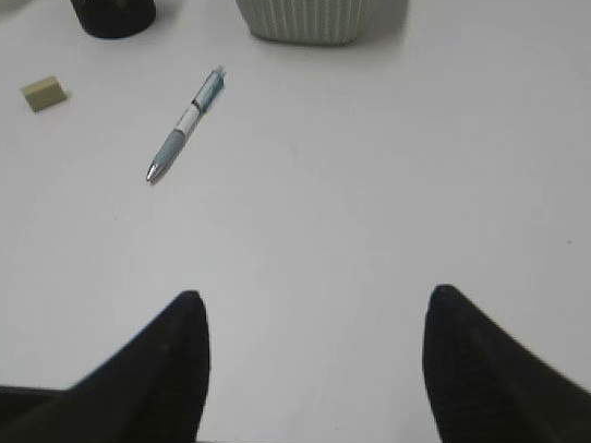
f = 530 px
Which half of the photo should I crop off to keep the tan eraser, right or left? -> right
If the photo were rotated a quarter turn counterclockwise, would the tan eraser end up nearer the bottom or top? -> bottom
